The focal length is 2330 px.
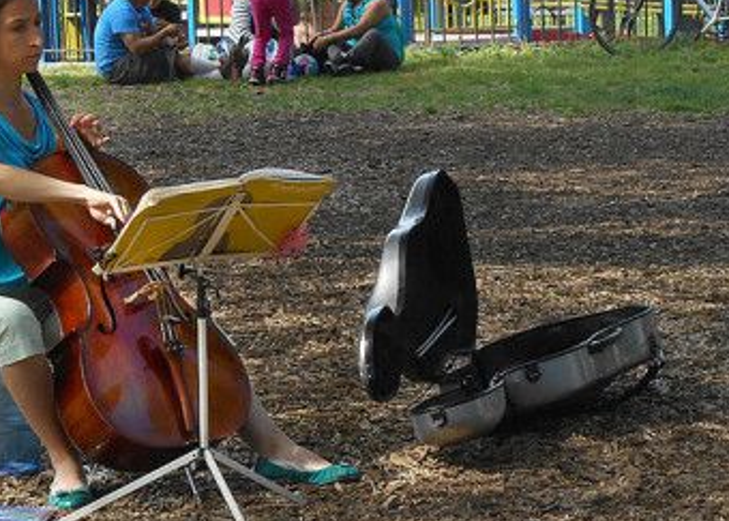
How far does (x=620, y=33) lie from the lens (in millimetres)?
23439

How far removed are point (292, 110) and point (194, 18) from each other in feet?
22.3

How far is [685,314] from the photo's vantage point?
8270 mm

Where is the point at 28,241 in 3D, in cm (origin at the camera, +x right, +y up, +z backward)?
(-85, 5, -594)

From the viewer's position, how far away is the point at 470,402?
6.21 metres

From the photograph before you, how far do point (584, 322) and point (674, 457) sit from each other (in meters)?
0.81

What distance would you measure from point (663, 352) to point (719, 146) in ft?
20.1

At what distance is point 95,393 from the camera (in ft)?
19.2

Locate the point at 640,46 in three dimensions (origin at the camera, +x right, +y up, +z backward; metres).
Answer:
(2.63, 2.05, -22.23)

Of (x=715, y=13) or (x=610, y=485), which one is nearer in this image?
(x=610, y=485)

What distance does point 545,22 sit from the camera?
91.2 feet

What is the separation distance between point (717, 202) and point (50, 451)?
18.7 feet

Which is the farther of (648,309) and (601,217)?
(601,217)

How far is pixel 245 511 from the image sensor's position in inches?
231

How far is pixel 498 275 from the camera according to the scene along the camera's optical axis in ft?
30.0

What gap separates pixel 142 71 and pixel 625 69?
13.1 feet

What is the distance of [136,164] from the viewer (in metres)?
13.3

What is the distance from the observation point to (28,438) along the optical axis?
250 inches

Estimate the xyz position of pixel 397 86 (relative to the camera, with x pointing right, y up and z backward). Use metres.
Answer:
(0.26, 1.36, -18.20)

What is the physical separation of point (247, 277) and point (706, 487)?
11.9ft

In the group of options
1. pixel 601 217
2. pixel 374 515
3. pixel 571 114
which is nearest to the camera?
pixel 374 515

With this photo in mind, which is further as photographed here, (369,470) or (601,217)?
(601,217)

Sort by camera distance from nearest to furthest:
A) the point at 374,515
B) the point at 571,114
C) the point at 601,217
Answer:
the point at 374,515, the point at 601,217, the point at 571,114
